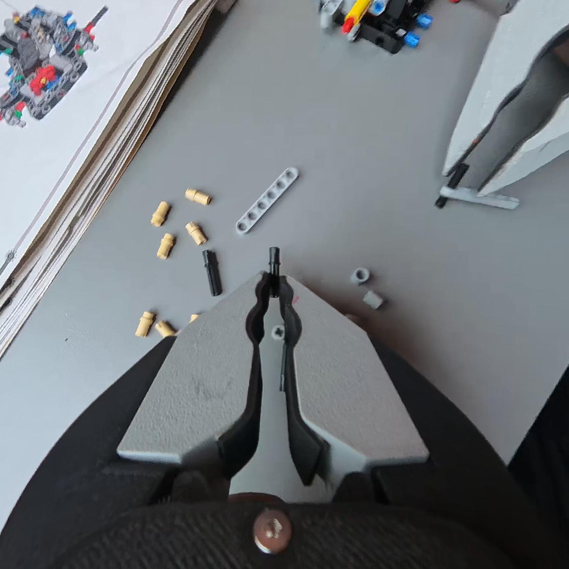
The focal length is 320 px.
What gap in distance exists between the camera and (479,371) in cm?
16.8

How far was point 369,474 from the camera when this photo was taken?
0.060 metres

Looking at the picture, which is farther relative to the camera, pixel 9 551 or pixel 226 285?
pixel 226 285

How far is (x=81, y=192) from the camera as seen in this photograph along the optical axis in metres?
0.164

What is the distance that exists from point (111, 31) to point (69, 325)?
15.6 centimetres

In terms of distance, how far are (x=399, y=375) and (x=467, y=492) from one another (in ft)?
0.096

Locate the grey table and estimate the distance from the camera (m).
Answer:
(349, 123), 0.197 m

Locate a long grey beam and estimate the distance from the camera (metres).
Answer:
[267,201], 0.177 metres

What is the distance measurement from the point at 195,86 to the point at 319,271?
12.9 centimetres

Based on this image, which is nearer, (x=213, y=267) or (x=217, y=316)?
(x=217, y=316)

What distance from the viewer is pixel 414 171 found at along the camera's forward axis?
193 mm

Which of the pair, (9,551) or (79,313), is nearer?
(9,551)

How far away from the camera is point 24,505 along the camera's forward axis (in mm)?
52

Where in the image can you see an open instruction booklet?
(59, 90)

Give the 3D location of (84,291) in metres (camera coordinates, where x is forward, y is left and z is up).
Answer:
(0.160, 0.101, -0.004)

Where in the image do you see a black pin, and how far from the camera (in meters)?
(273, 261), 0.149 meters

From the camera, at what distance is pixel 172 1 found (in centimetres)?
17.8

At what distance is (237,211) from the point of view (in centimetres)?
17.7

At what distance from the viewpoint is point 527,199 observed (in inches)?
7.69

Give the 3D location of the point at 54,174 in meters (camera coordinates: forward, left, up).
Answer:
(0.162, 0.115, 0.054)

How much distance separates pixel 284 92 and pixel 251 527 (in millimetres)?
212
